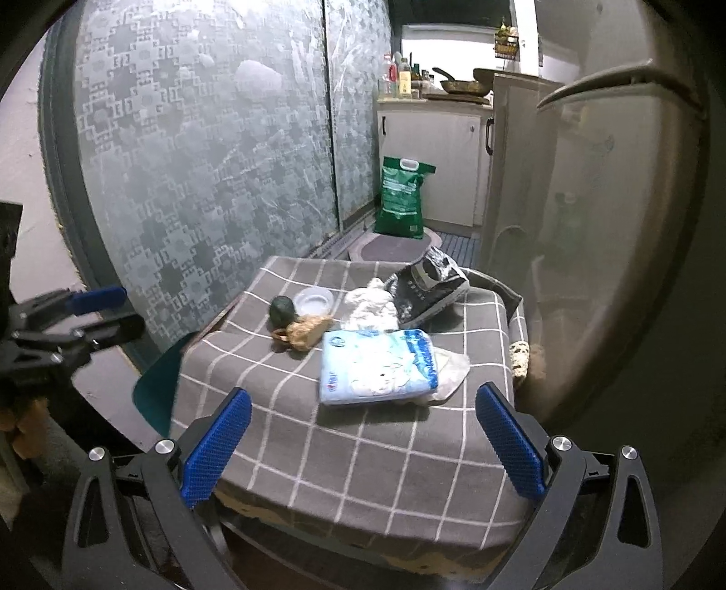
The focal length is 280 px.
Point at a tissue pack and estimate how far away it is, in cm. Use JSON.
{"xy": [376, 364], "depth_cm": 17.6}
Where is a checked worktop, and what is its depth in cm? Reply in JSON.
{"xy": [363, 476], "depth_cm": 15.0}
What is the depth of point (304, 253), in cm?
101.3
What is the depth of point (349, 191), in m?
1.28
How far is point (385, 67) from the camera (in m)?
1.07
